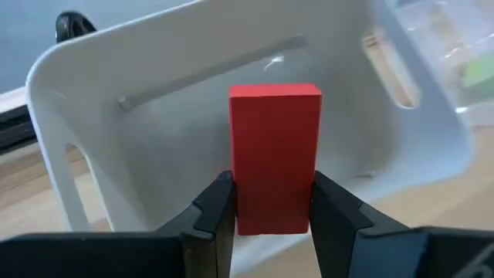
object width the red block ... 2.9 centimetres
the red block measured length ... 5.8 centimetres
